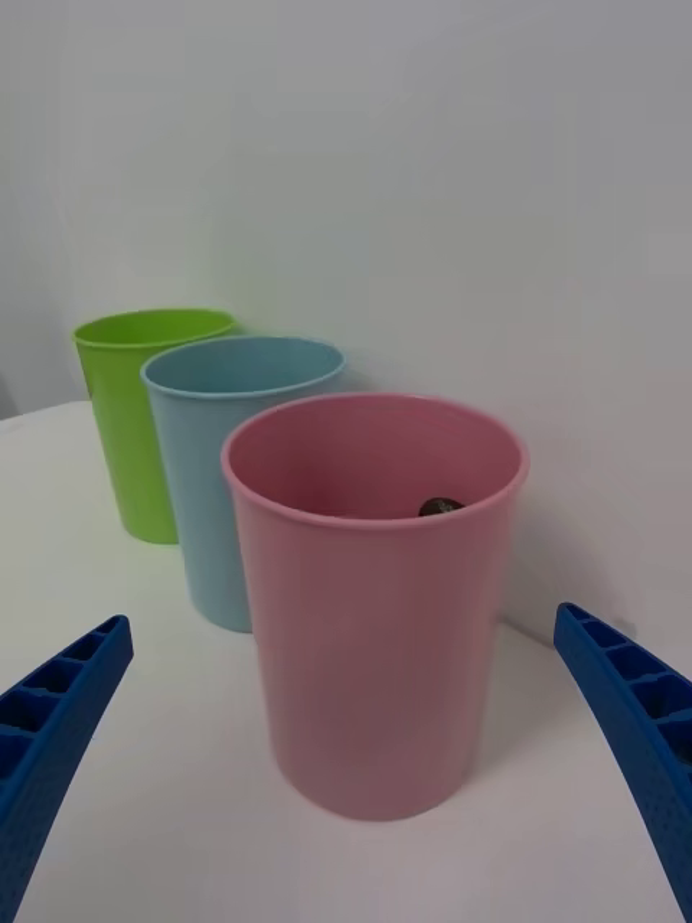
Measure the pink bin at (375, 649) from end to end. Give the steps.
True size ≈ 26.4 cm
Edges: (374, 394), (374, 818)
Apparent size = 818 − 394 = 424 px
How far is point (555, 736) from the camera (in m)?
0.394
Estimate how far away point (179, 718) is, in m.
0.413
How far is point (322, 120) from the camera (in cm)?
45.5
